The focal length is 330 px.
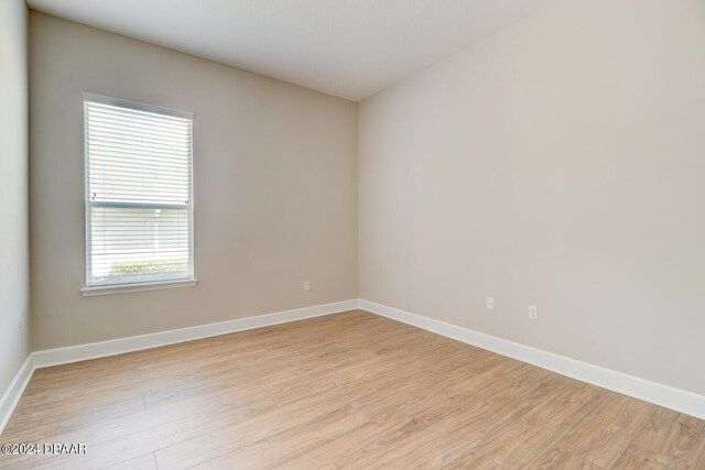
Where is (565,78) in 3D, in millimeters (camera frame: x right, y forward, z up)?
(1703, 2633, 1250)

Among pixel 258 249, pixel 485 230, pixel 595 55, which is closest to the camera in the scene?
pixel 595 55

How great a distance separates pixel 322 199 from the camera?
442 centimetres

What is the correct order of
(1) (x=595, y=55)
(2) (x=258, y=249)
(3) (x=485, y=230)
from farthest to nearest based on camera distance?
(2) (x=258, y=249)
(3) (x=485, y=230)
(1) (x=595, y=55)

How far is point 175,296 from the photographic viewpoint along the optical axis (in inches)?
132

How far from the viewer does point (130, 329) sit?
3127 mm

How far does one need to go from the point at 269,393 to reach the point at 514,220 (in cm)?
250

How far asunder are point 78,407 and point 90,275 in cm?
124

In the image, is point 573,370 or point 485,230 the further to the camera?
point 485,230

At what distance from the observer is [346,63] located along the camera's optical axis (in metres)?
3.59

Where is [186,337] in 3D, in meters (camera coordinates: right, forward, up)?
(-1.71, 3.41, -1.06)

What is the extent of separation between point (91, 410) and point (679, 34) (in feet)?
14.7

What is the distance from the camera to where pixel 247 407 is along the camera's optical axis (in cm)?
216

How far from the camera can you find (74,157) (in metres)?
2.85

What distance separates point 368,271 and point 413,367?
78.0 inches

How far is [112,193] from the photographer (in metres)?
3.03

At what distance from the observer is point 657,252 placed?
2217 mm

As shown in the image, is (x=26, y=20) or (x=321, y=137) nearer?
(x=26, y=20)

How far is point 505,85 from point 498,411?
271cm

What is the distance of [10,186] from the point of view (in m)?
2.19

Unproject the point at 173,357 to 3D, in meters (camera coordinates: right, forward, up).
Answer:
(-1.62, 2.98, -1.11)

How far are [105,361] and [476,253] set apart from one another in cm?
355

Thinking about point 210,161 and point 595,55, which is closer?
point 595,55
